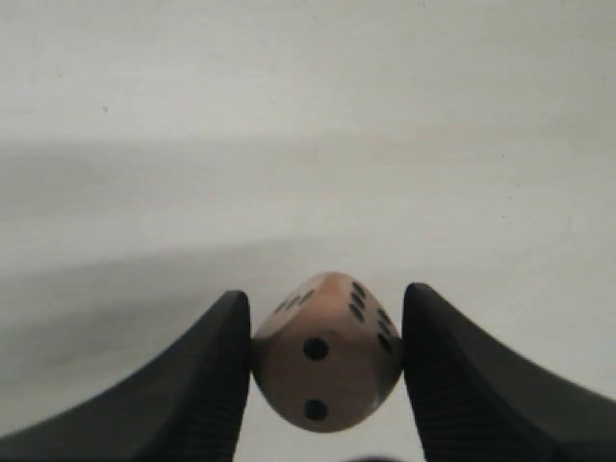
nearer of the point at x=68, y=177 and the point at x=332, y=232: the point at x=68, y=177
the point at x=60, y=130 or the point at x=517, y=344 in front: the point at x=60, y=130
viewer distance to the point at x=582, y=92: 31 centimeters
the point at x=344, y=28 camera depth: 22 centimeters
measured depth of the point at x=74, y=272: 18 centimeters
real distance the point at x=68, y=177 to the point at x=517, y=344: 27 centimeters
